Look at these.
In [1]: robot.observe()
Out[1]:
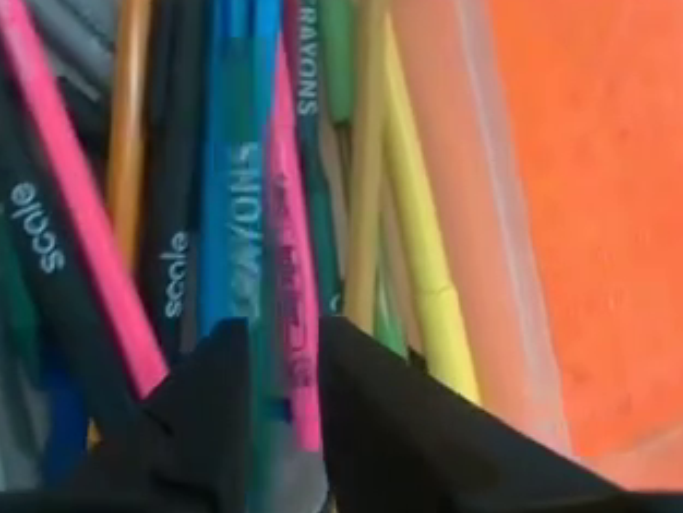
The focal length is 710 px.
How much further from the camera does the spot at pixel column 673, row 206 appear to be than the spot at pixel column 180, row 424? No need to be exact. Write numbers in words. one hundred ninety millimetres
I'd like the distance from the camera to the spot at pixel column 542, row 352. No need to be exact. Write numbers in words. one hundred seventy-eight millimetres
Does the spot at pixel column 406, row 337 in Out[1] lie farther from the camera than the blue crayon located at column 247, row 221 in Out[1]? yes
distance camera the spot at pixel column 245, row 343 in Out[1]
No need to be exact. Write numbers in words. ninety-five millimetres
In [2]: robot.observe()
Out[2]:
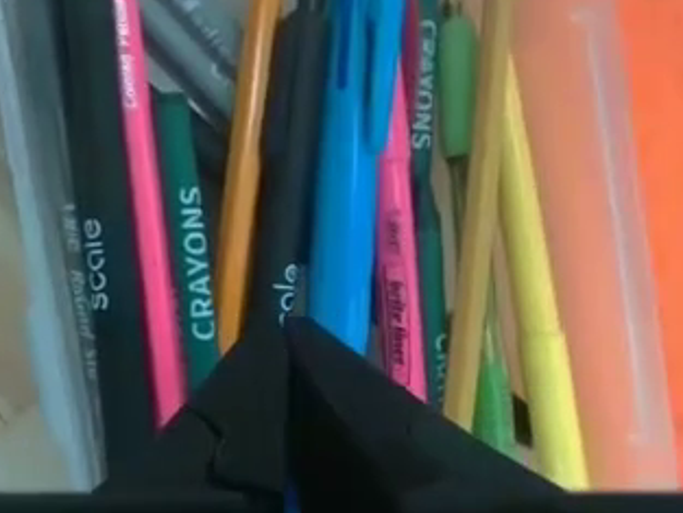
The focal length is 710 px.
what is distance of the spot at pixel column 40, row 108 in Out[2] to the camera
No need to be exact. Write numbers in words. one hundred thirty-eight millimetres
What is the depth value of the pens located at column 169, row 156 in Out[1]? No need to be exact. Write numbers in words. one hundred fifty-two millimetres
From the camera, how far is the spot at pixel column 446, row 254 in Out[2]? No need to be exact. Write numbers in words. one hundred seventy-nine millimetres
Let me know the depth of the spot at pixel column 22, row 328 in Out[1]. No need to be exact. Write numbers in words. one hundred forty millimetres
